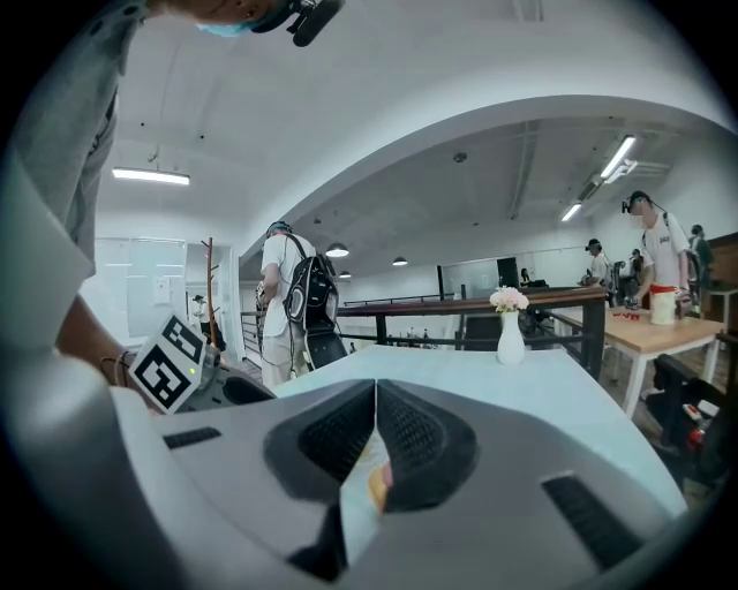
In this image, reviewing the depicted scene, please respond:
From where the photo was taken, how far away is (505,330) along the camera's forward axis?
0.555 meters

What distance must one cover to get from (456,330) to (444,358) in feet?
14.030

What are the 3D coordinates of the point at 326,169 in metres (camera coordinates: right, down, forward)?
(-0.459, -1.155, 1.387)

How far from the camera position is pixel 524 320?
8.843 feet

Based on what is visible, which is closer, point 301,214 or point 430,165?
point 301,214

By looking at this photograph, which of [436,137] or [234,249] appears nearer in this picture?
[436,137]

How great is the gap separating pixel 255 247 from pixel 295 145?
1.727 m

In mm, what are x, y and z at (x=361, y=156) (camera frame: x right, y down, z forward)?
(-115, -1073, 1143)

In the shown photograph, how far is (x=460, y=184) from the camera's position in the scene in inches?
130.06

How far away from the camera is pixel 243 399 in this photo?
0.621 feet

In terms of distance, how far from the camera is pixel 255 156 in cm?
209.2

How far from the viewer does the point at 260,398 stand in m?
0.203

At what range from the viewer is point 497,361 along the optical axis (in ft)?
1.913

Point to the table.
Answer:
(542,403)

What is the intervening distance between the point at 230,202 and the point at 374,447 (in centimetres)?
446.4

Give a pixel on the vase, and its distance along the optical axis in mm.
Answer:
(510,335), 535 mm

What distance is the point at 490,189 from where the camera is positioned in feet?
11.014

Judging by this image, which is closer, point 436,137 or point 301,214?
point 436,137

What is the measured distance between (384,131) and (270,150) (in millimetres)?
2321
